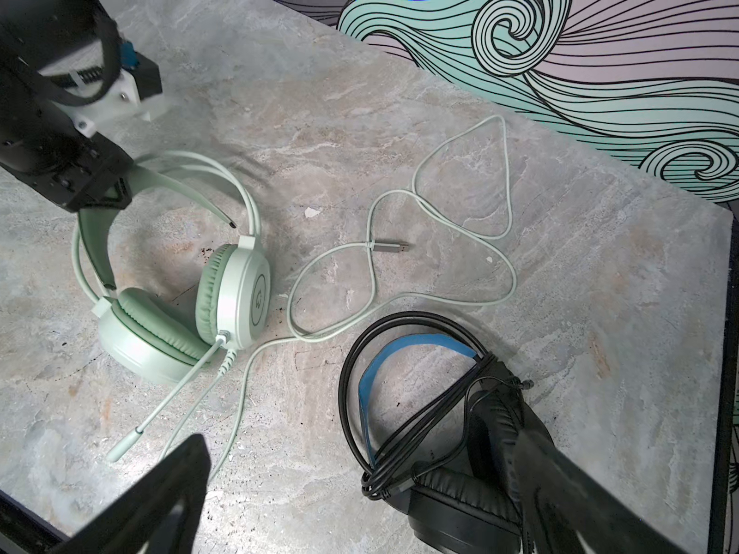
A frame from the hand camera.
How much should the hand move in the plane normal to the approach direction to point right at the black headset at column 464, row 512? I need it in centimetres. right 8.2 centimetres / down 17.8 centimetres
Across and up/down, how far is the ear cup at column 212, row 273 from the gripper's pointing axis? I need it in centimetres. left 13.6 centimetres / down 4.4 centimetres
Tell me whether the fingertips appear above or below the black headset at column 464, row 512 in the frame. above
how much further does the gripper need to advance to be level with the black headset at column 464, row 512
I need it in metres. around 0.076 metres
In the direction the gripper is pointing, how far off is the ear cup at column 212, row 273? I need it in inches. around 7.8 inches
